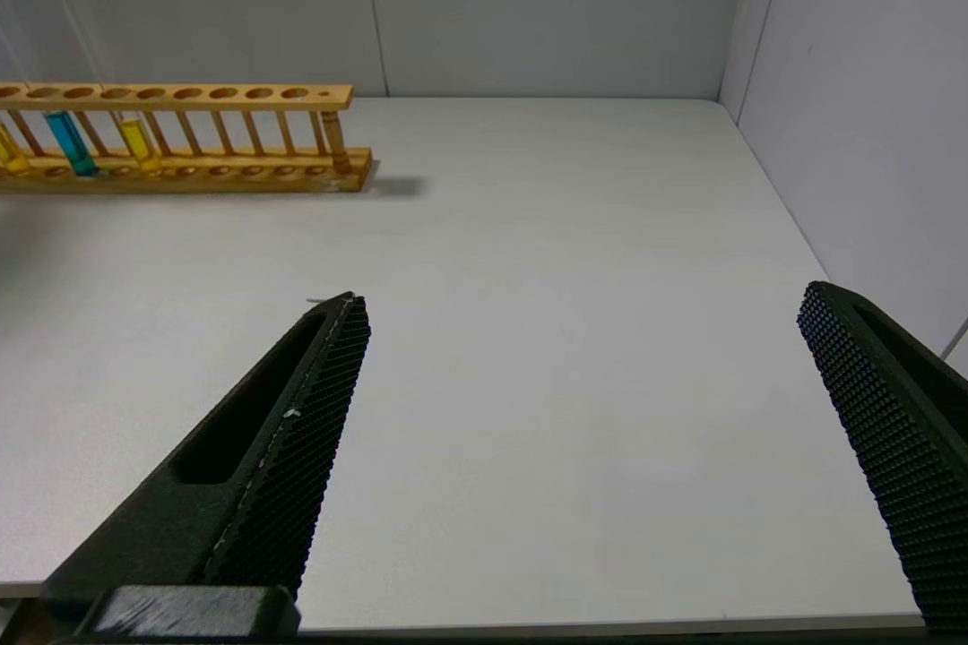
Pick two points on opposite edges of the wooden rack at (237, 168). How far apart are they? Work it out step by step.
Real size ≈ 9.3 cm
Edge pixels: (166, 85), (166, 193)
Size in the image = 193 - 85 = 108 px
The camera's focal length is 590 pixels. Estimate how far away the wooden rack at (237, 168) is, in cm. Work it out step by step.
Depth = focal length · real size / size in the image = 590 · 9.3 / 108 = 50.8 cm
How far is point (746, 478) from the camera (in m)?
0.33
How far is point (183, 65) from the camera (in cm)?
71.1
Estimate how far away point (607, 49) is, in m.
0.74
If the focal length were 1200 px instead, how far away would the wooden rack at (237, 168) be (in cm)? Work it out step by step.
Depth = focal length · real size / size in the image = 1200 · 9.3 / 108 = 103.3 cm
